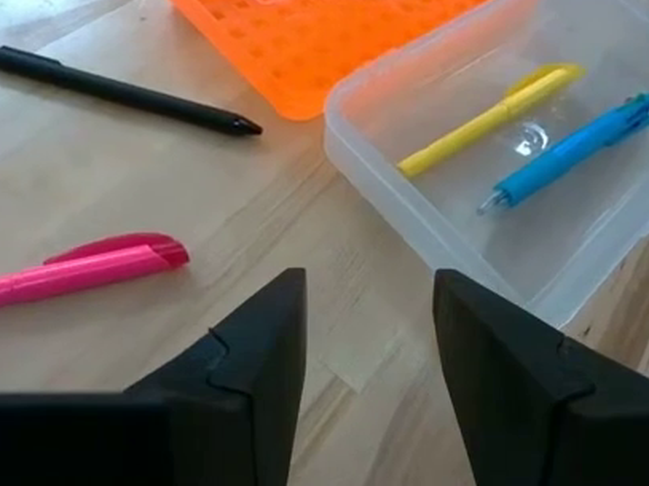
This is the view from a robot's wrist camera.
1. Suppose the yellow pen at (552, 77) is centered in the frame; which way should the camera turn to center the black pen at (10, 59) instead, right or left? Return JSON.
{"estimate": "left"}
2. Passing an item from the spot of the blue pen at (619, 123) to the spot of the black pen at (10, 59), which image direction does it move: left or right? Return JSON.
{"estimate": "left"}
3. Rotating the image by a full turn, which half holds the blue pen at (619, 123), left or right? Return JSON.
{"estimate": "right"}
